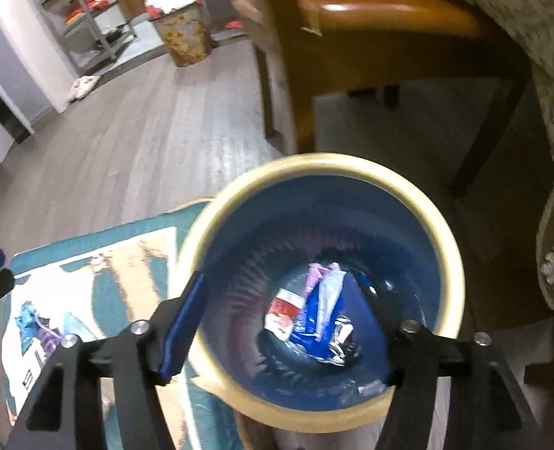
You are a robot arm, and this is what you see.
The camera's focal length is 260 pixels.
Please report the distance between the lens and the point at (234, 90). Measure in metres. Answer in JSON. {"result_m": 0.797}
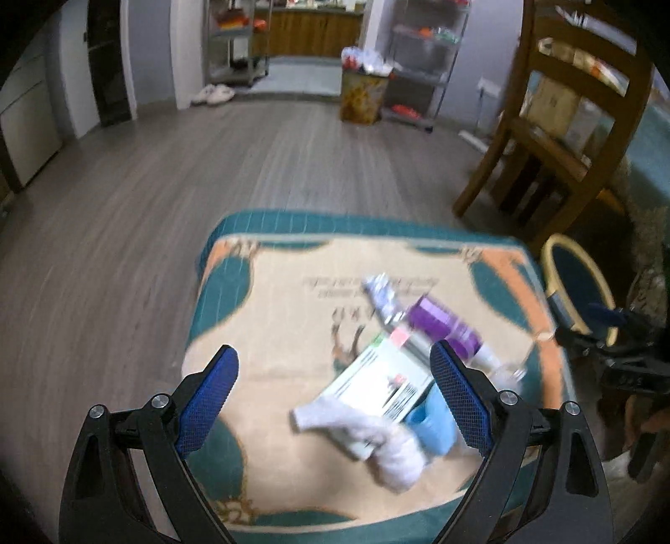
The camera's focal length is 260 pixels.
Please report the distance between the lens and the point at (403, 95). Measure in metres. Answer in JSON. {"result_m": 1.162}
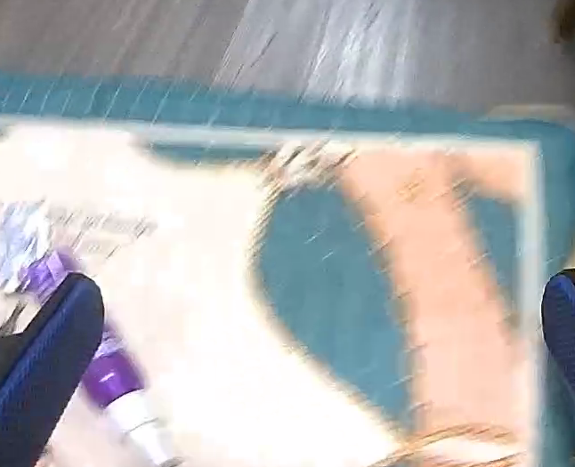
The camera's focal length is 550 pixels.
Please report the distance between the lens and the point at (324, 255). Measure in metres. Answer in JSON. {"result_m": 0.282}
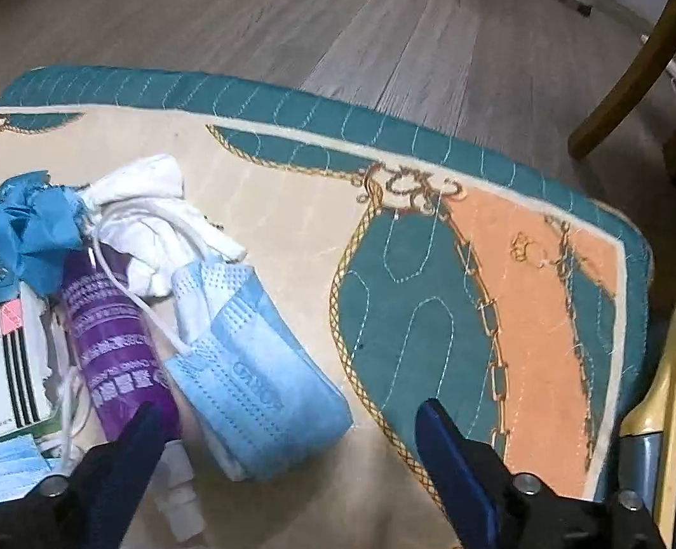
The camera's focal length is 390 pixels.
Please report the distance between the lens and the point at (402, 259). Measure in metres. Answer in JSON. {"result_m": 0.173}
